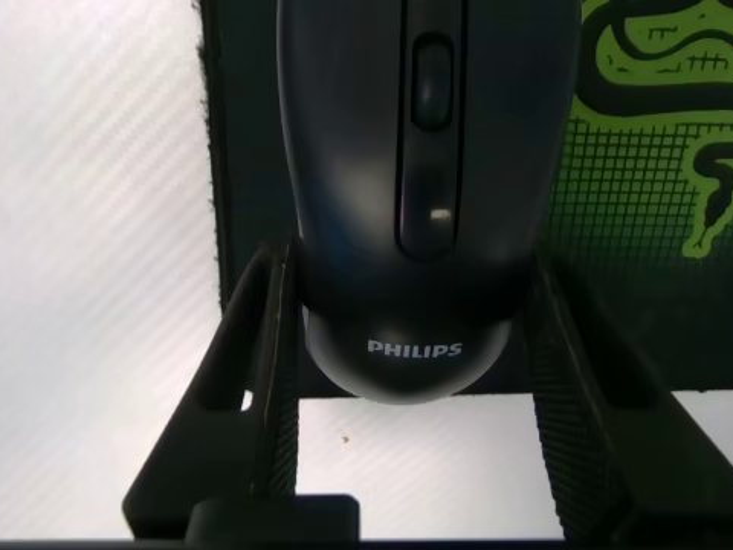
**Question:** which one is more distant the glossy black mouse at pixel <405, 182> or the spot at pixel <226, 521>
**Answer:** The glossy black mouse at pixel <405, 182>

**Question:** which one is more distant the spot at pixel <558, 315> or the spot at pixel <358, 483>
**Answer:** The spot at pixel <358, 483>

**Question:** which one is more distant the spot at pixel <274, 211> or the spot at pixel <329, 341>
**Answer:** The spot at pixel <274, 211>

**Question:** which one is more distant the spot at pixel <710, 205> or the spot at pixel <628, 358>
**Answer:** The spot at pixel <710, 205>

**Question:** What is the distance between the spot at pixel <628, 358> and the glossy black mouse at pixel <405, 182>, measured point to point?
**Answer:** Approximately 5.1 cm

